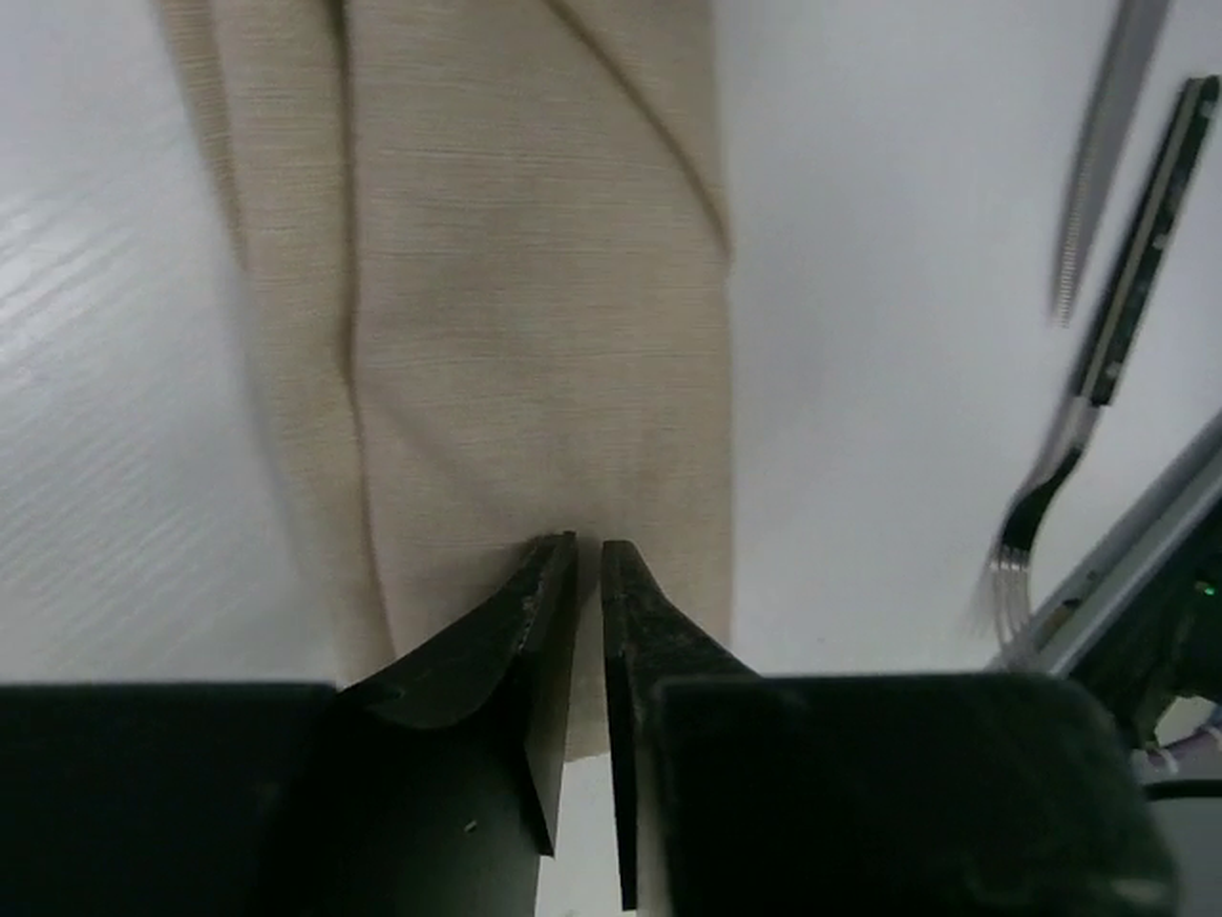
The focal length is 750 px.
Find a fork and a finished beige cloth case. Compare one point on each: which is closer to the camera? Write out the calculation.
Fork: pixel (1131, 285), depth ≈ 25.5 cm
Finished beige cloth case: pixel (468, 190), depth ≈ 14.2 cm
Comparison: 14.2 < 25.5
Closer: finished beige cloth case
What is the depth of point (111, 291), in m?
0.13
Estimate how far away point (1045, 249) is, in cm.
24.2
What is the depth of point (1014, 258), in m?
0.24
